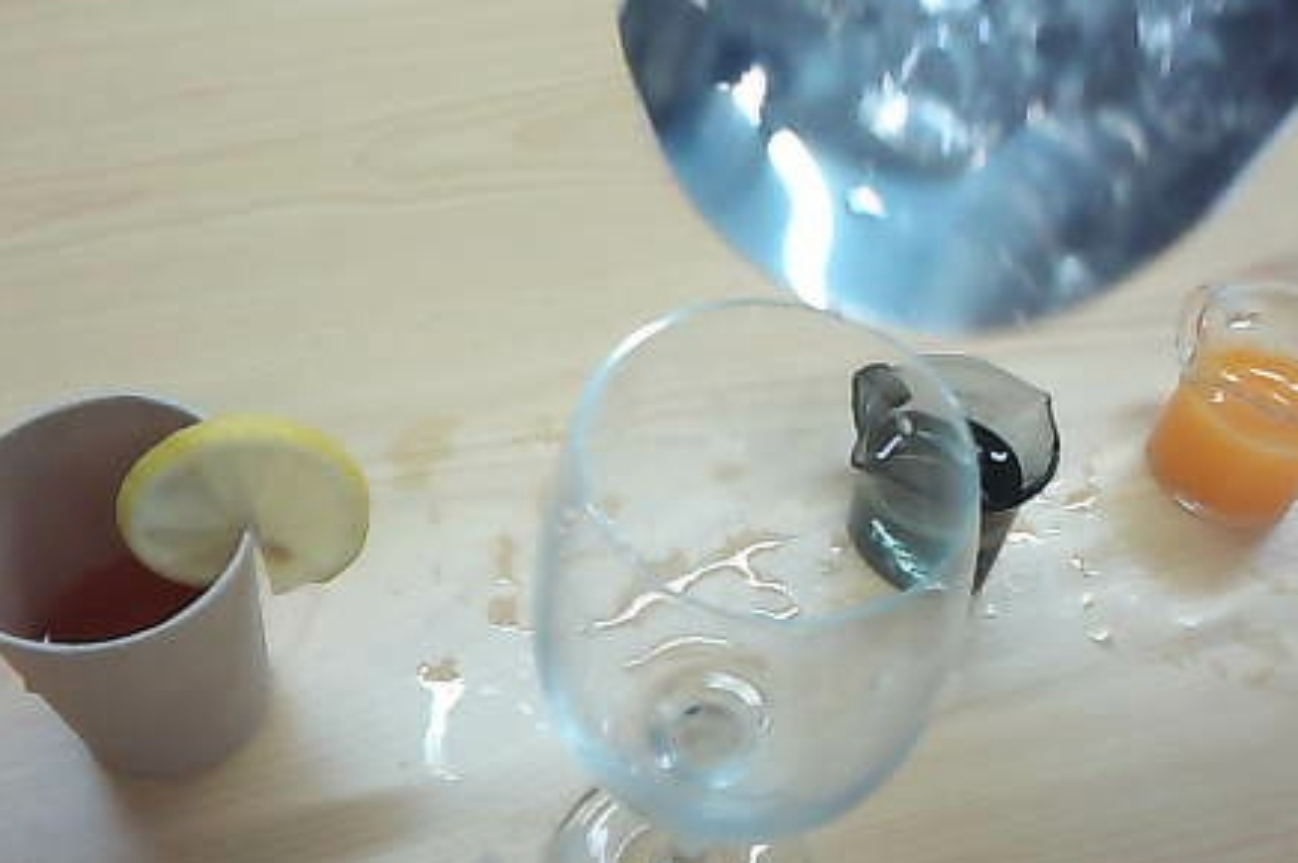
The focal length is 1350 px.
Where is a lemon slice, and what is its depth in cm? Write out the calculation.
Location: (272, 477)
Endpoints: (121, 491), (367, 510)
Apparent span = sqrt((367 - 121)^2 + (510 - 491)^2) = 247 px
Actual span ≈ 5.7 cm
Distance from the camera = focal length * actual span / apparent span = 1350 * 5.7 / 247 = 31.2 cm
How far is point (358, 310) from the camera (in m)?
0.499
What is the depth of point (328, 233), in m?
0.524
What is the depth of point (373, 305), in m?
0.500
